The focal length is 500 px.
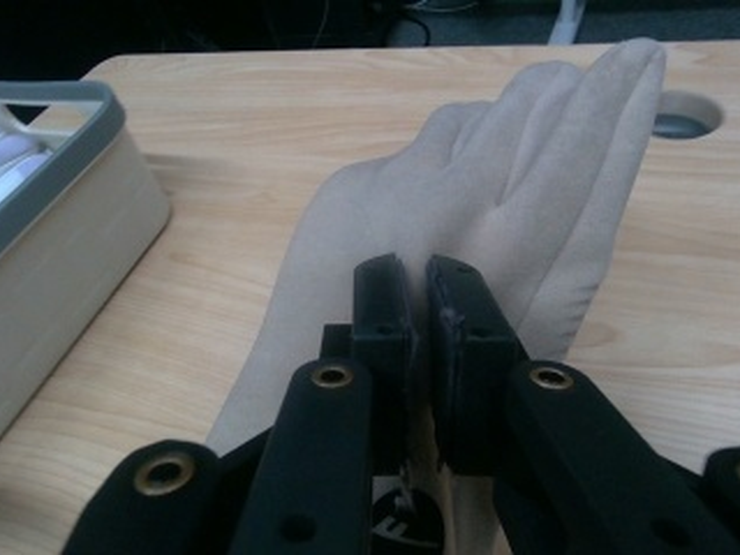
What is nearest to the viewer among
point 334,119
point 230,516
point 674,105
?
point 230,516

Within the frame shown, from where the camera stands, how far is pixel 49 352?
267 mm

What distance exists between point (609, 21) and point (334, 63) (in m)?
1.436

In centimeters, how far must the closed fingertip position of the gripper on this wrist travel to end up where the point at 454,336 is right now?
3.3

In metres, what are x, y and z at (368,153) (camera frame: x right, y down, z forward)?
(-0.001, -0.084, 0.340)

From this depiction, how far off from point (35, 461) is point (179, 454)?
0.783ft

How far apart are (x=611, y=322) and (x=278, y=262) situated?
0.584 ft

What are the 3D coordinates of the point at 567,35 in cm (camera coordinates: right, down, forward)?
(58.3, -71.3, 148.4)

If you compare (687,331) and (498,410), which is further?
(687,331)

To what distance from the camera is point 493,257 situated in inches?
4.70

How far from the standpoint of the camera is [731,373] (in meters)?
0.204

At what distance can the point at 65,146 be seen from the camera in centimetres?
25.0

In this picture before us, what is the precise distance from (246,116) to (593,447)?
1.304 ft

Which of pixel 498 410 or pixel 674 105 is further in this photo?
pixel 674 105

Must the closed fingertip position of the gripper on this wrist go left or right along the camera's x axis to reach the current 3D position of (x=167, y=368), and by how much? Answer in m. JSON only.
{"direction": "left", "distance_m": 0.113}

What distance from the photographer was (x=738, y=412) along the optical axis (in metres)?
0.194

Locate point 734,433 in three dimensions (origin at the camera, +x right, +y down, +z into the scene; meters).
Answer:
(0.137, 0.059, 0.190)

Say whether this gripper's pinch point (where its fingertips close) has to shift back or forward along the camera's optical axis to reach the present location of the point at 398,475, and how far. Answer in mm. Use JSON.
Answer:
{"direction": "back", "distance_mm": 28}

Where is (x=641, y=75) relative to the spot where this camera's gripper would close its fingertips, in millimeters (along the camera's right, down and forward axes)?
(67, -64, 25)

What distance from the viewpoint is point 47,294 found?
0.849 ft

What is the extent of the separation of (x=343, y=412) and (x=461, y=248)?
0.230ft

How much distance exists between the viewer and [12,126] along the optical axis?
0.351 m

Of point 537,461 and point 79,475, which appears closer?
point 537,461

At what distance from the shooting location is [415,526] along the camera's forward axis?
8.4 cm

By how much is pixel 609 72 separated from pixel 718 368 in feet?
0.447

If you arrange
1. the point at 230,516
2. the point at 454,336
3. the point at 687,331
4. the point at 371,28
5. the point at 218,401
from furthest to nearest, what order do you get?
the point at 371,28 → the point at 218,401 → the point at 687,331 → the point at 454,336 → the point at 230,516

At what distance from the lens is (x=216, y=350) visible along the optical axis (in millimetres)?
262
